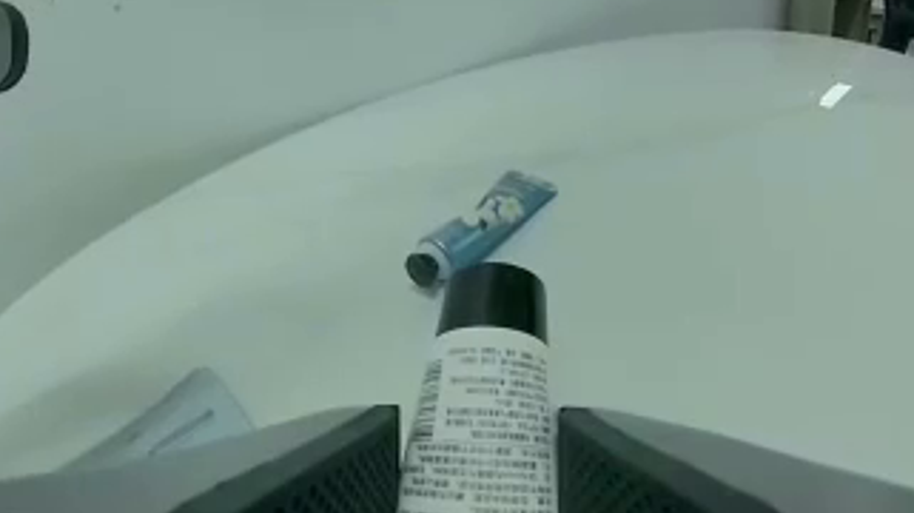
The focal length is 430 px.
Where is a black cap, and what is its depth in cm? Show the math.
Position in the image: (494, 294)
Opposite edges: (444, 295), (544, 304)
Size in pixels = √((544 - 444)² + (304 - 295)²) = 100 px
Physical size ≈ 2.8 cm
Depth = focal length · physical size / size in pixels = 430 · 2.8 / 100 = 12.0 cm
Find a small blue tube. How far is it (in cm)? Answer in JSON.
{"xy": [468, 240], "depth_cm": 21.9}
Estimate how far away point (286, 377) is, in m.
0.174
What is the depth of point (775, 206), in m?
0.232
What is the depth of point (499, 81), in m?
0.493
